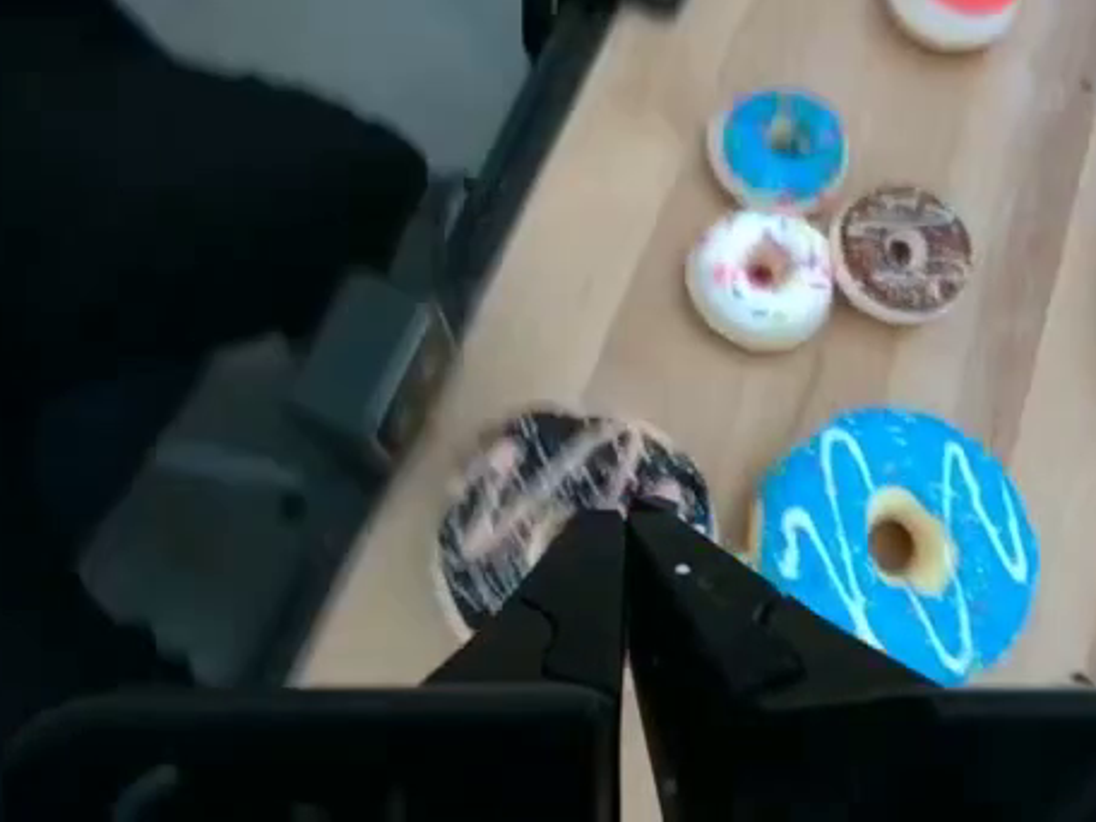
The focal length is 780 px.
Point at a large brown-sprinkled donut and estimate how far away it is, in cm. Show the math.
Position in the image: (566, 462)
Edges: (436, 549), (674, 451)
Apparent size = √((674 - 436)² + (549 - 451)²) = 257 px
Physical size ≈ 7.0 cm
Depth = focal length · physical size / apparent size = 780 · 7.0 / 257 = 21.2 cm
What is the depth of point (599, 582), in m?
0.077
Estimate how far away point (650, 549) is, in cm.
8.7
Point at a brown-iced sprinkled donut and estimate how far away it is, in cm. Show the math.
Position in the image: (902, 241)
Edges: (852, 205), (951, 304)
Apparent size = √((951 - 852)² + (304 - 205)²) = 140 px
Physical size ≈ 4.5 cm
Depth = focal length · physical size / apparent size = 780 · 4.5 / 140 = 25.1 cm
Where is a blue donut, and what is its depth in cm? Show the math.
Position in the image: (885, 448)
Edges: (783, 460), (1028, 607)
Apparent size = √((1028 - 783)² + (607 - 460)²) = 286 px
Physical size ≈ 7.7 cm
Depth = focal length · physical size / apparent size = 780 · 7.7 / 286 = 21.0 cm
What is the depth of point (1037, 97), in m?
0.290
